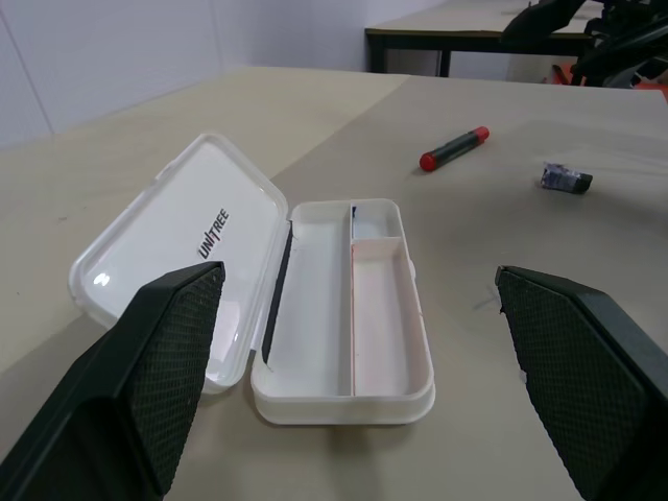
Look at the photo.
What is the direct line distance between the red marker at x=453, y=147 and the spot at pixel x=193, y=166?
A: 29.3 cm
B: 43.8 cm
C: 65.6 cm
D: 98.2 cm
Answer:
A
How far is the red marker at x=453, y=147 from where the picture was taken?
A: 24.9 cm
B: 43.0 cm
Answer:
B
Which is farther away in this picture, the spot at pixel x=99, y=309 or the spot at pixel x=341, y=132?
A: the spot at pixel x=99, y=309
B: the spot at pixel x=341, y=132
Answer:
B
